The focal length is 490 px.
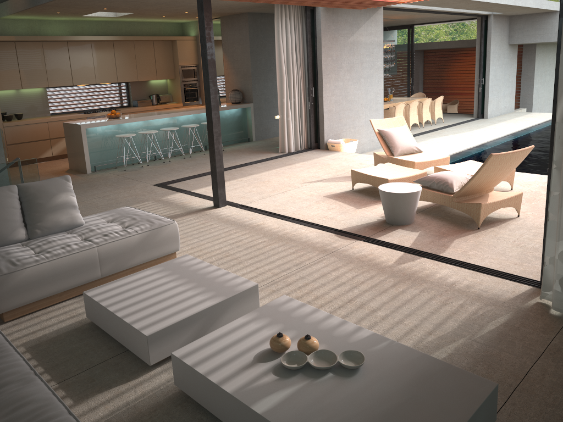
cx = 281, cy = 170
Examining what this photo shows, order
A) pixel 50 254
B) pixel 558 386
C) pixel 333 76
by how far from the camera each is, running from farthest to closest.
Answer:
pixel 333 76, pixel 50 254, pixel 558 386

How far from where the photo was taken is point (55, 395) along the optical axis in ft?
7.12

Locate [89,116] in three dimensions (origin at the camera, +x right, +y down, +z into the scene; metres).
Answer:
(-4.26, -1.20, 10.78)

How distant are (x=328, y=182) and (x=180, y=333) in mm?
4651

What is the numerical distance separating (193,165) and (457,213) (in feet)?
16.8

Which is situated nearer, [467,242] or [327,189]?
[467,242]

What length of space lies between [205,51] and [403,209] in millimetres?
2966

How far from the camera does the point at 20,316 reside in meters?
3.68

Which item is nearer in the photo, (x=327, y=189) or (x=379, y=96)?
(x=327, y=189)

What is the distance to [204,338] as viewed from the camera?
283 cm

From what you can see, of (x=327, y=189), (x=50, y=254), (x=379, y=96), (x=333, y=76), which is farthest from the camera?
(x=379, y=96)

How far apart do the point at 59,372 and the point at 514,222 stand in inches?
180

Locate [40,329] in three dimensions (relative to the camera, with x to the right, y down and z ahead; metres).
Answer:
(-1.74, 1.15, 3.51)

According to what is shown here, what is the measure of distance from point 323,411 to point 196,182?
19.4ft

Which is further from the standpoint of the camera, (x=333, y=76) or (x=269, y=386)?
(x=333, y=76)

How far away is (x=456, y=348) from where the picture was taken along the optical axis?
3.04 meters

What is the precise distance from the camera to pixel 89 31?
36.7ft

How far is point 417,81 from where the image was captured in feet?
71.8

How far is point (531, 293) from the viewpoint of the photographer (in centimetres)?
368

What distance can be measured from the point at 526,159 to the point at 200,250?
24.9 feet

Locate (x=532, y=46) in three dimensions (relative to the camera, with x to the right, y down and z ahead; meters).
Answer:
(9.47, -4.65, 18.32)

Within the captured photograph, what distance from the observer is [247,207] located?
626 cm

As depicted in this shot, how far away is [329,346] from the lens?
2.68m
